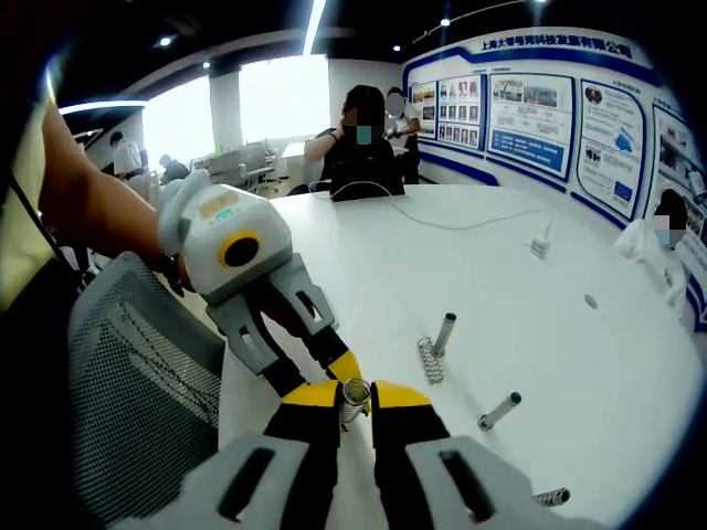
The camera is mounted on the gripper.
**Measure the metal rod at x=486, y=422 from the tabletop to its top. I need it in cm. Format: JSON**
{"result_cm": 5.7}

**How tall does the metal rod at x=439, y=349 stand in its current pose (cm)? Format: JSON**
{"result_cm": 5.6}

